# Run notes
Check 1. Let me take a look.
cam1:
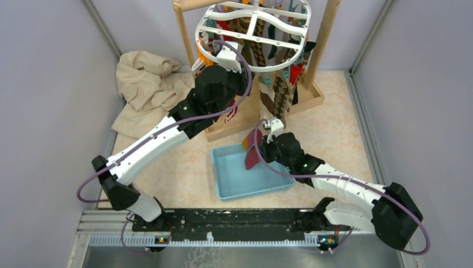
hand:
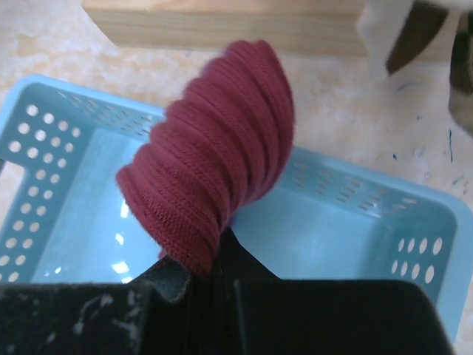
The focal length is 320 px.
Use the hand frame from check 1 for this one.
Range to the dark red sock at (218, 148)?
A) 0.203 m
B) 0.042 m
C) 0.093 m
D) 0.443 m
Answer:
C)
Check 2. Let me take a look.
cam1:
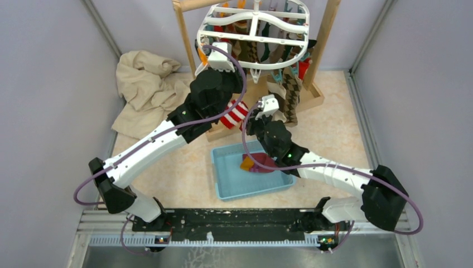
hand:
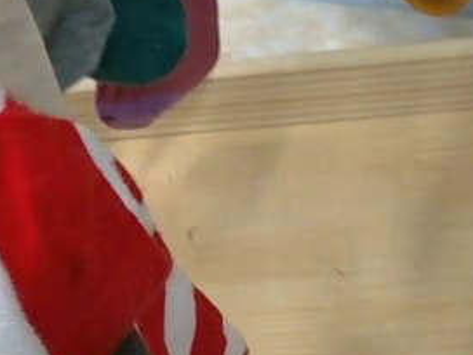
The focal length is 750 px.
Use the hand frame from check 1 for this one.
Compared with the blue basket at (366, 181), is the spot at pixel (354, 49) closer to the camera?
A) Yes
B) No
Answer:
B)
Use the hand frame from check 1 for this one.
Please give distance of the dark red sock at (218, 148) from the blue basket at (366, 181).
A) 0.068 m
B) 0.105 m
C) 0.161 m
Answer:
B)
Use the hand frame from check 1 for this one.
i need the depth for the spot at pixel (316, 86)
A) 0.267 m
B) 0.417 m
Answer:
A)
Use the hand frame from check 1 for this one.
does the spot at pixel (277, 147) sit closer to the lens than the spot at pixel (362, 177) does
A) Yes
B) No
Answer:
A)
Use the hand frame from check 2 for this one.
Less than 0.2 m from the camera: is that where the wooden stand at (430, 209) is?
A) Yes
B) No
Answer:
B)
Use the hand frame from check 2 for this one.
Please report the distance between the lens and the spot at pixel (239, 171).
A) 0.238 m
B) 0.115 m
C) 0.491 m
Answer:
C)
